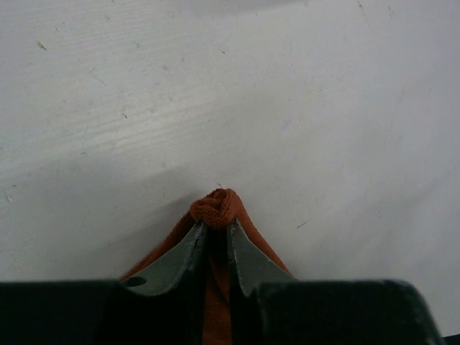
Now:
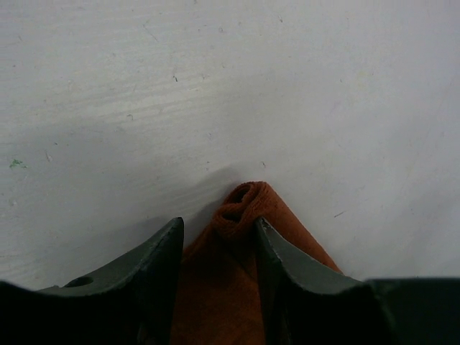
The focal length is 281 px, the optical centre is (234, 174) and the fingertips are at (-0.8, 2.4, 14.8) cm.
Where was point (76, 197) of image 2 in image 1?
[37, 232]
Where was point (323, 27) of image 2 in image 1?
[265, 53]
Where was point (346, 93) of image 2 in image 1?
[296, 110]
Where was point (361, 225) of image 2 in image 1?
[326, 233]
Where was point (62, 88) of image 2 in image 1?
[17, 136]
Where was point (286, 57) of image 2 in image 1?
[232, 84]
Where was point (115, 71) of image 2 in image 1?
[66, 115]
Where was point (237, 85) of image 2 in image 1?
[186, 115]
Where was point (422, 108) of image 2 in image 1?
[377, 116]
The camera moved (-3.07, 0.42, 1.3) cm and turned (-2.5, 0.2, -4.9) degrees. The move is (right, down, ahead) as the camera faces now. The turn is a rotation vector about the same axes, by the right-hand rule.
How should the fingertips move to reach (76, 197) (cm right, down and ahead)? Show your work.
Match in image 1: (37, 232)
Lens distortion: small
Without the rotation = (37, 232) rotated by (2.5, -0.2, 4.9) degrees = (33, 203)
Parallax in x = 33 - 76 = -43 px
Pixels from centre = 33 - 234 = -201 px
Depth = (focal length × move right - pixels from centre × move ahead) / parallax = (281 × (-3.07) - (-201) × 1.3) / (-43) = (-862.67 - (-261.3)) / (-43) = -601.37 / (-43) = 14.0 cm
Right of the camera = (x - centre x) × depth / focal length = (76 - 234) × 14.0 / 281 = -7.9 cm
Down from the camera = (y - centre y) × depth / focal length = (197 - 174) × 14.0 / 281 = 1.1 cm
Offset = (right, down, depth) - fingertips = (-7.9, 1.1, 14.0) - (-0.8, 2.4, 14.8) = (-7.1, -1.3, -0.8) cm
Would closing now pinch that exact spot? no
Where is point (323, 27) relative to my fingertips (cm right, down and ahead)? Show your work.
Match in image 1: (265, 53)
Lens distortion: small
Without the rotation = (265, 53) rotated by (2.5, -0.2, 4.9) degrees = (276, 41)
Parallax in x = 276 - 323 = -47 px
Pixels from centre = 276 - 234 = 42 px
Depth = (focal length × move right - pixels from centre × move ahead) / parallax = (281 × (-3.07) - 42 × 1.3) / (-47) = (-862.67 - 54.6) / (-47) = -917.27 / (-47) = 19.5 cm
Right of the camera = (x - centre x) × depth / focal length = (323 - 234) × 19.5 / 281 = 6.2 cm
Down from the camera = (y - centre y) × depth / focal length = (27 - 174) × 19.5 / 281 = -10.2 cm
Offset = (right, down, depth) - fingertips = (6.2, -10.2, 19.5) - (-0.8, 2.4, 14.8) = (7.0, -12.6, 4.7) cm
Would closing now pinch that exact spot? no
